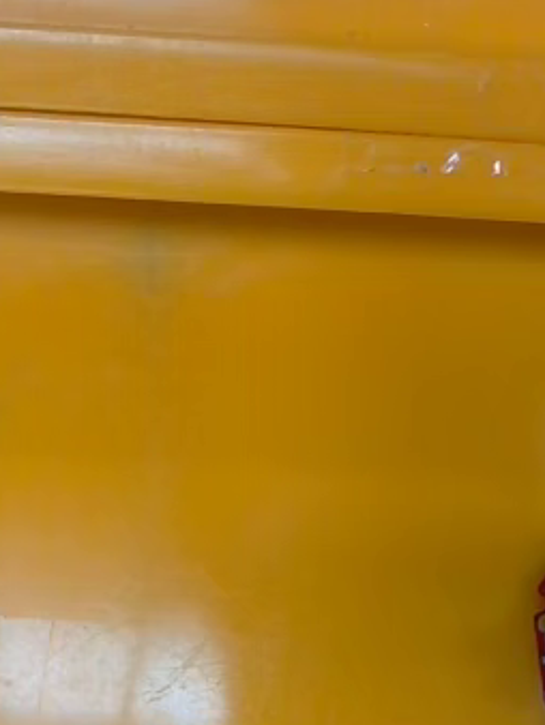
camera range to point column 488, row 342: 0.241 metres.
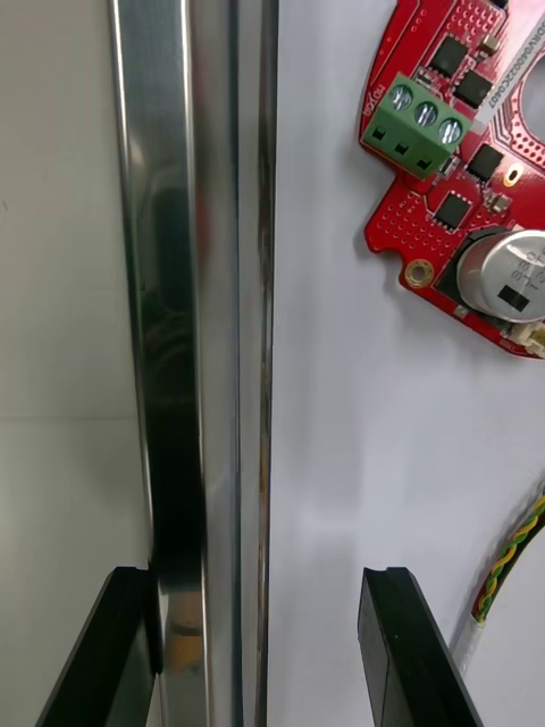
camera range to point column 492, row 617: 0.130 metres.
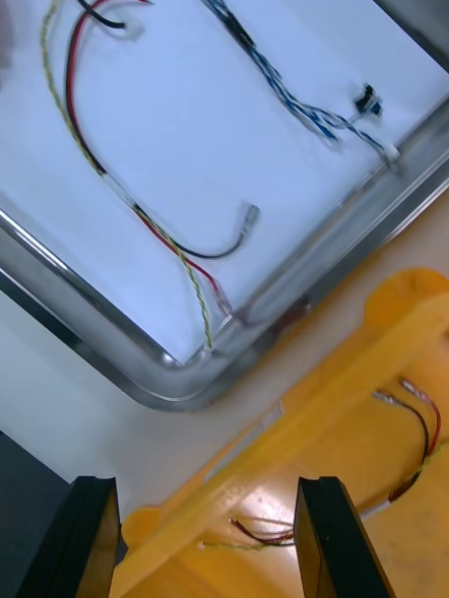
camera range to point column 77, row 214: 0.234 metres.
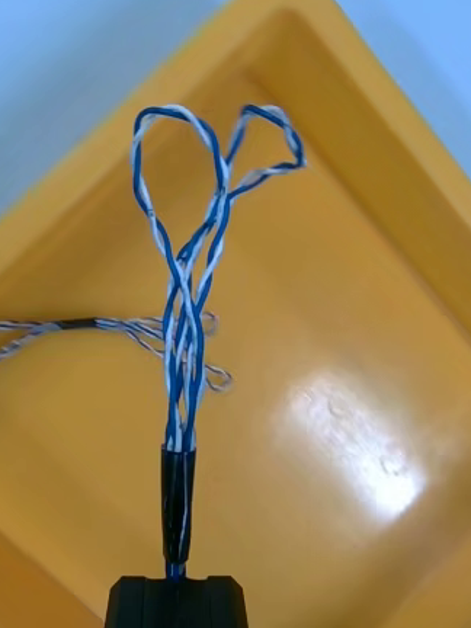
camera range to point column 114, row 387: 0.302 metres.
